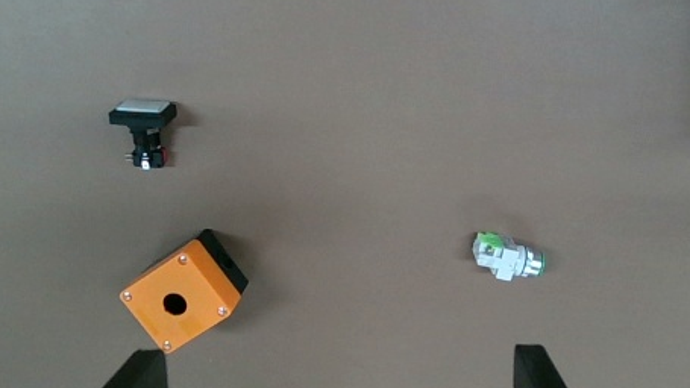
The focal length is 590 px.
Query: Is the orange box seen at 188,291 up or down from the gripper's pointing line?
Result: Down.
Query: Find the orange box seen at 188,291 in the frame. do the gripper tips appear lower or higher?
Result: Lower.
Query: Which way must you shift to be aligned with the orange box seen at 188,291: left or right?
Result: Left.
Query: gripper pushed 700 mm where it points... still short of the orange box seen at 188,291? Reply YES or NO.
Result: NO.
